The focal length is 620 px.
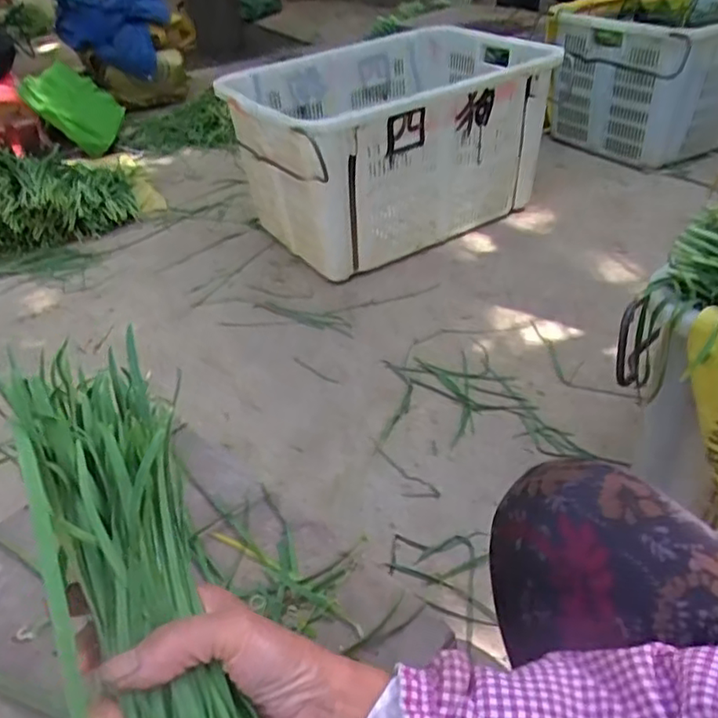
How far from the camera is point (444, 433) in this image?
1019 millimetres

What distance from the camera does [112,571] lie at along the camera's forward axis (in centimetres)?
30.6

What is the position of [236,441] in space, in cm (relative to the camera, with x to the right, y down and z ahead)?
(-20.3, 13.7, 103.2)

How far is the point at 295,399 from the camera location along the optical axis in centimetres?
109.6

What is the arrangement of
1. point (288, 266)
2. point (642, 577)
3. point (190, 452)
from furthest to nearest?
point (288, 266) > point (190, 452) > point (642, 577)

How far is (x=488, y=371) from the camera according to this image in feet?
3.715

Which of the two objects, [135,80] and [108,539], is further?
[135,80]

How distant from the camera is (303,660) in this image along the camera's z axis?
30.3 cm

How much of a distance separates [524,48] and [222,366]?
0.862m

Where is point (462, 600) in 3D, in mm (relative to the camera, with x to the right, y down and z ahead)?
(129, 301, 781)

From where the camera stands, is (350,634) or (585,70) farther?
(585,70)

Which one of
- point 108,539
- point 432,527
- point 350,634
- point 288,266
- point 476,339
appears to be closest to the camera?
point 108,539

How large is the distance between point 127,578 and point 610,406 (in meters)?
0.931

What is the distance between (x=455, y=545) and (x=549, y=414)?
0.314 meters

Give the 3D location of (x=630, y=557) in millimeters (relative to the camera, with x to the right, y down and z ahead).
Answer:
(153, 112, 351)

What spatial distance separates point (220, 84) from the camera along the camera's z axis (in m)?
1.230

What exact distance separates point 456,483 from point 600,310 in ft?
1.829

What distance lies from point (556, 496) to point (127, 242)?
4.486 feet

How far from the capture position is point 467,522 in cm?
87.5

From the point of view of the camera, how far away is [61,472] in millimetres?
325

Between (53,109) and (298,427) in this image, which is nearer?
(298,427)

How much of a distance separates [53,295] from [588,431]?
1.140 m

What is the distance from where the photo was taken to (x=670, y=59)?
1455 millimetres
